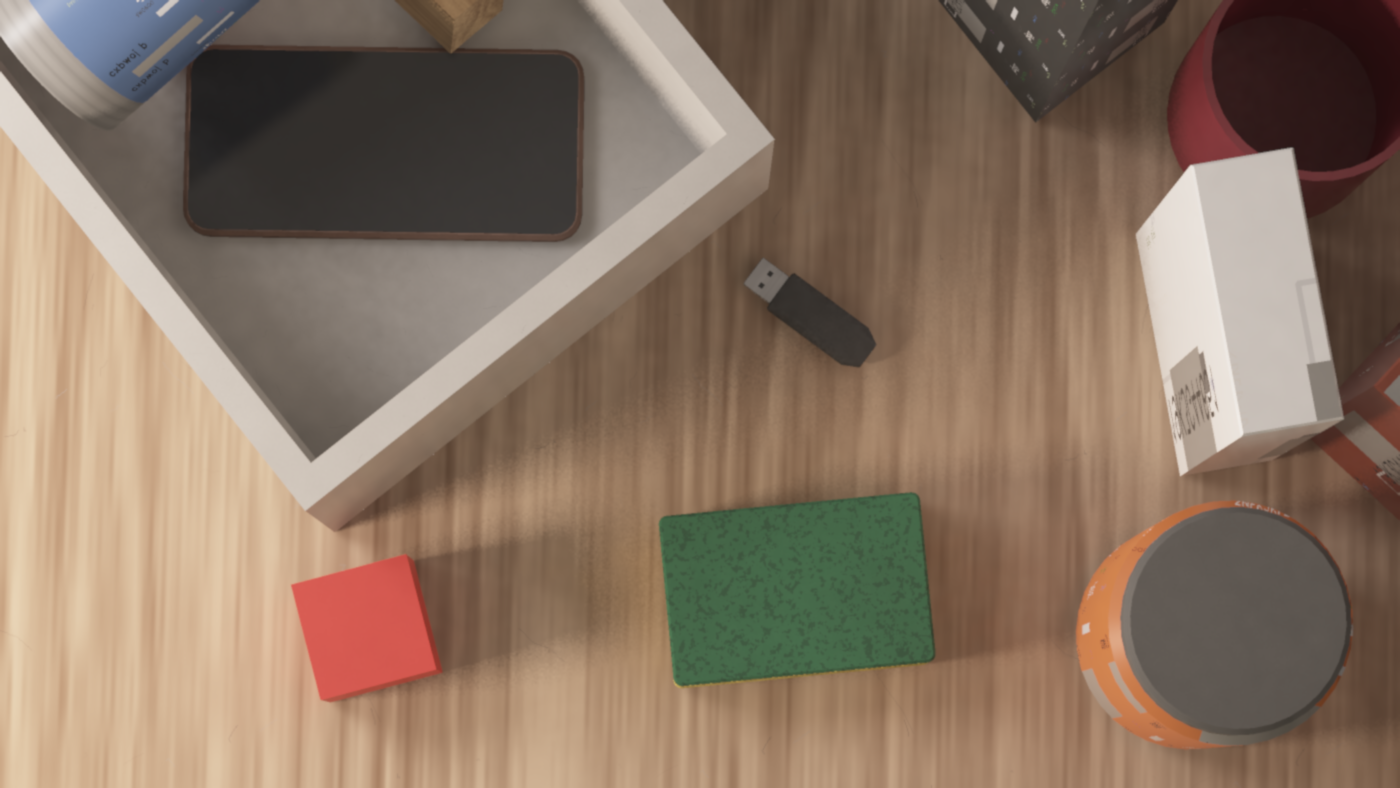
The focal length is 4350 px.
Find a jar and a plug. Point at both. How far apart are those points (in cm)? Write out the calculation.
Jar: pixel (1215, 627), depth ≈ 141.7 cm
Plug: pixel (812, 314), depth ≈ 156.4 cm
Difference across the image ≈ 16.5 cm
Depth difference = 156.4 − 141.7 = 14.7 cm
Straight-line distance = √(difference across the image² + depth difference²) = √(16.5² + 14.7²) = 22.1 cm
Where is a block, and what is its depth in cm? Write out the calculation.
Location: (366, 628)
Opposite edges: (351, 568), (382, 688)
Size in the image = √((382 − 351)² + (688 − 568)²) = 124 px
True size ≈ 4.3 cm
Distance from the camera = focal length × true size ÷ size in the image = 4350 × 4.3 ÷ 124 = 150.8 cm
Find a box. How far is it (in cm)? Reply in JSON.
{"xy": [1238, 313], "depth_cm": 139.7}
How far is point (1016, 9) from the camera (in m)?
1.462
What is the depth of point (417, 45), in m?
1.579
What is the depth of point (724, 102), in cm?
145.9
